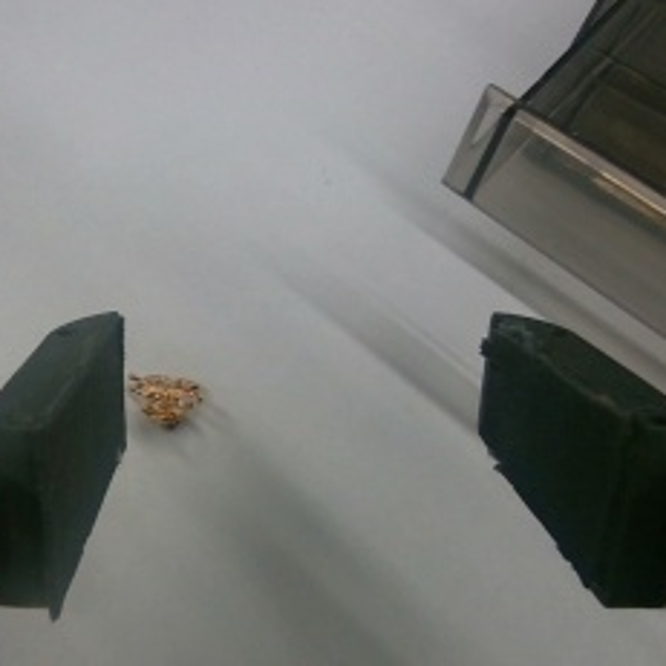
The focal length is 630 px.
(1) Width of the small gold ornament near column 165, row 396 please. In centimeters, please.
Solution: 1.5 cm
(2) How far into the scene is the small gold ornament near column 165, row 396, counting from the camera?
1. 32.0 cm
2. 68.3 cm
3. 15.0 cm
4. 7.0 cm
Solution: 3. 15.0 cm
